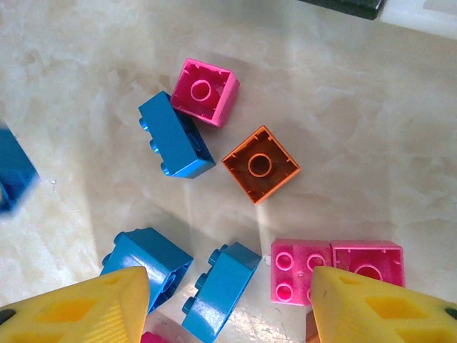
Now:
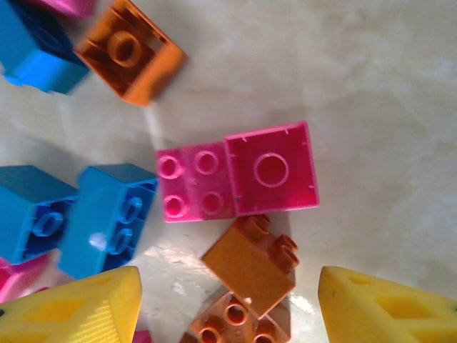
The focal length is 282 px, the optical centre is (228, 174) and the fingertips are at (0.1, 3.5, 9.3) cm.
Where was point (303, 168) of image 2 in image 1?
[395, 281]
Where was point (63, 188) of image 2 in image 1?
[181, 254]
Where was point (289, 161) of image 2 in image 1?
[383, 273]
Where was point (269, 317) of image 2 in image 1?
out of view
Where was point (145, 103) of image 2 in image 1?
[262, 201]
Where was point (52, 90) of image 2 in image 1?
[185, 177]
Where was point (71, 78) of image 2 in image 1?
[202, 170]
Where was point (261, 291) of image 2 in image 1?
out of view
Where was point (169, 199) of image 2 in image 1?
[281, 285]
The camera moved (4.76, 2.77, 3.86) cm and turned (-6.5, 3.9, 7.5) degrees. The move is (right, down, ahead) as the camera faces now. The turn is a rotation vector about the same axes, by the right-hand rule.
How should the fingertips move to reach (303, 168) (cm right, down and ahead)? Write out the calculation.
In image 1: (395, 281)
Lens distortion: small
Without the rotation = (395, 281) rotated by (6.5, -3.9, -7.5) degrees = (375, 223)
Parallax in x = 375 − 303 = 72 px
Pixels from centre = 375 − 228 = 147 px
Depth = (focal length × move right − pixels from centre × move ahead) / parallax = (282 × 4.76 − 147 × 3.86) / 72 = (1342.32 − 567.42) / 72 = 774.9 / 72 = 10.8 cm
Right of the camera = (x − centre x) × depth / focal length = (303 − 228) × 10.8 / 282 = 2.9 cm
Down from the camera = (y − centre y) × depth / focal length = (168 − 174) × 10.8 / 282 = -0.2 cm
Offset = (right, down, depth) − fingertips = (2.9, -0.2, 10.8) − (0.1, 3.5, 9.3) = (2.8, -3.7, 1.5) cm
Would the fingertips close on that exact spot? no
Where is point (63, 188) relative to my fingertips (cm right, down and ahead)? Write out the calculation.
In image 1: (181, 254)
Lens distortion: small
Without the rotation = (181, 254) rotated by (6.5, -3.9, -7.5) degrees = (171, 228)
Parallax in x = 171 − 63 = 108 px
Pixels from centre = 171 − 228 = -57 px
Depth = (focal length × move right − pixels from centre × move ahead) / parallax = (282 × 4.76 − (-57) × 3.86) / 108 = (1342.32 − (-220.02)) / 108 = 1562.34 / 108 = 14.5 cm
Right of the camera = (x − centre x) × depth / focal length = (63 − 228) × 14.5 / 282 = -8.5 cm
Down from the camera = (y − centre y) × depth / focal length = (188 − 174) × 14.5 / 282 = 0.7 cm
Offset = (right, down, depth) − fingertips = (-8.5, 0.7, 14.5) − (0.1, 3.5, 9.3) = (-8.6, -2.8, 5.2) cm
Would the fingertips close on that exact spot? no
